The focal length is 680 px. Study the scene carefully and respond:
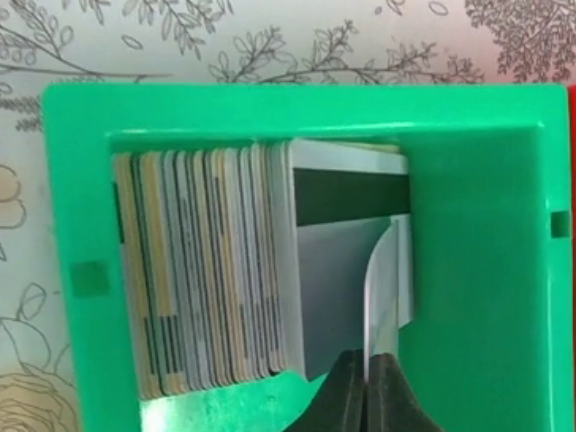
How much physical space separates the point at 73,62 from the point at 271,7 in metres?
0.06

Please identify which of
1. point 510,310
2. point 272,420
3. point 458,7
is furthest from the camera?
point 458,7

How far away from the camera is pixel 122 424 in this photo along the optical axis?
5.30 inches

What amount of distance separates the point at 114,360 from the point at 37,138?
8.9cm

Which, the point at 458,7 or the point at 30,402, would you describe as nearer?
the point at 30,402

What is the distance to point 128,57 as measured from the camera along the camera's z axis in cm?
20.8

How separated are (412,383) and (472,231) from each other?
0.222ft

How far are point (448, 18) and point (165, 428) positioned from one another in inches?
6.64

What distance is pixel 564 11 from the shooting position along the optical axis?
262 mm

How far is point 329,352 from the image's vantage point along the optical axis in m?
0.17

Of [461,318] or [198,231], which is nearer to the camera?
[198,231]

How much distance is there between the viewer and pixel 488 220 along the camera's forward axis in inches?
7.18

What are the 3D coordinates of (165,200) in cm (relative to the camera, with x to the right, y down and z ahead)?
(-2.5, -0.3, 14.9)

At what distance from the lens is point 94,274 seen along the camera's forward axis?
0.13m

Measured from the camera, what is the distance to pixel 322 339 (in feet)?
0.55

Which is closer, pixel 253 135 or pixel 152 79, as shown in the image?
pixel 253 135

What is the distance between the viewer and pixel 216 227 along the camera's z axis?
15.1 centimetres

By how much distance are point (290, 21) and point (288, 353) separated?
0.12 meters

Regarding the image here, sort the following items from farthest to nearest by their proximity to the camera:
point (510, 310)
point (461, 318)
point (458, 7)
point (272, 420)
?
1. point (458, 7)
2. point (272, 420)
3. point (461, 318)
4. point (510, 310)

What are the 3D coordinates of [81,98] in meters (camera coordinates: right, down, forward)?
(-0.036, -0.020, 0.129)

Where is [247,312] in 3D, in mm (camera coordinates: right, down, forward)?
(-9, 22, 153)

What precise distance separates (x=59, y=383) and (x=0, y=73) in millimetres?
87

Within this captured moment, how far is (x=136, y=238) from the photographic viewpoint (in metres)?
0.15
